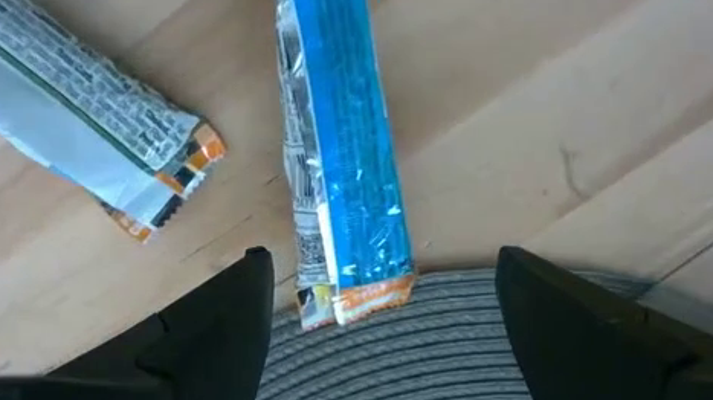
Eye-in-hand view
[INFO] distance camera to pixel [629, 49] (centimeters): 15.9
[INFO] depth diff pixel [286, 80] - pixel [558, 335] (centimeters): 4.4
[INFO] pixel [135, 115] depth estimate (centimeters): 13.2
